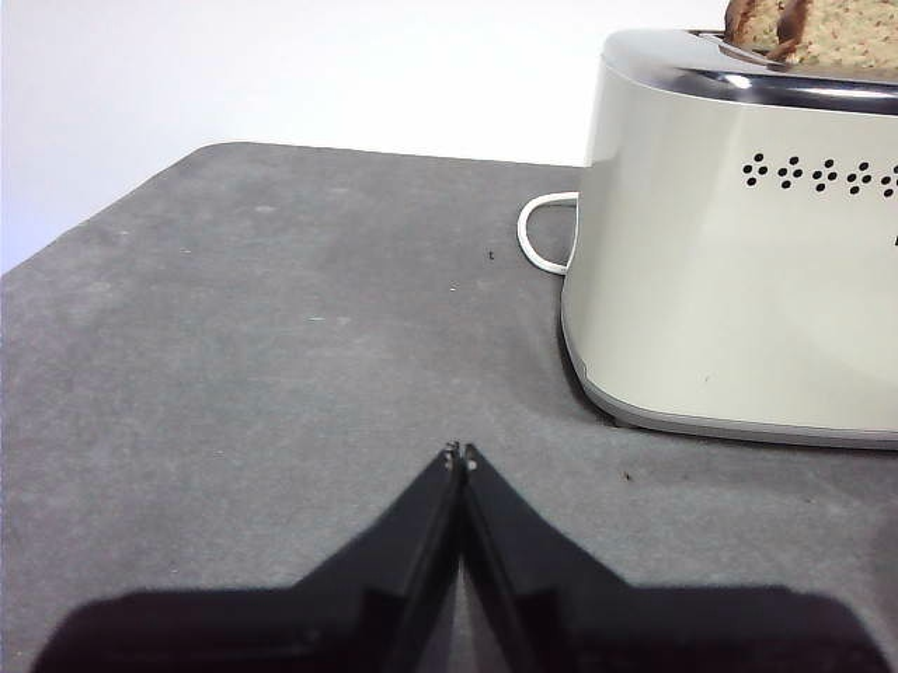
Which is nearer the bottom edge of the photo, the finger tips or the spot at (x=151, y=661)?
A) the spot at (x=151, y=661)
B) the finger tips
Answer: A) the spot at (x=151, y=661)
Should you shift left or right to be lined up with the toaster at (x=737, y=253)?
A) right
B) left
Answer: A) right
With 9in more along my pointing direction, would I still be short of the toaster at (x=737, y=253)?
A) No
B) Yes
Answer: A) No
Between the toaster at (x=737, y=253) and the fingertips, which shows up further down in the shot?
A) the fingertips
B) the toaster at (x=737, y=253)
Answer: A) the fingertips
